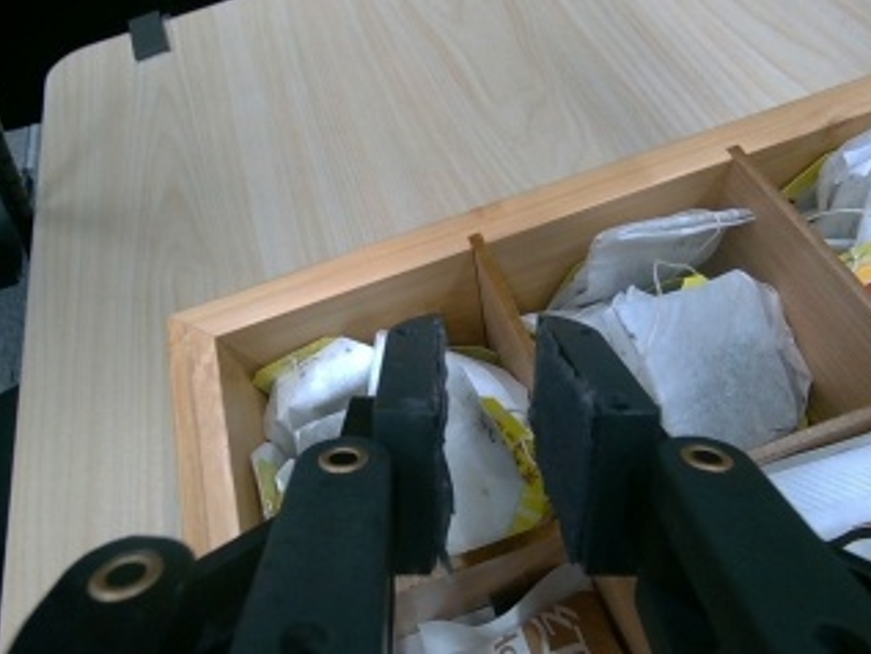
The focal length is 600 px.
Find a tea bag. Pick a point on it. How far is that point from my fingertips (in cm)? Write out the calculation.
Where the fingertips would meet: at (482, 358), depth ≈ 11.2 cm
Tea bag: at (674, 240), depth ≈ 14.5 cm
Forward = object depth - fingertip depth = 14.5 - 11.2 = 3.3 cm
Right of the fingertips ≈ 4.9 cm
Down from the fingertips ≈ -2.7 cm
Distance = √(forward² + right² + down²) = √(3.3² + 4.9² + (-2.7)²) = 6.5 cm
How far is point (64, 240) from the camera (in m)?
0.278
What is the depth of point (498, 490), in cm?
10.5
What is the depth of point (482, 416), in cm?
11.1
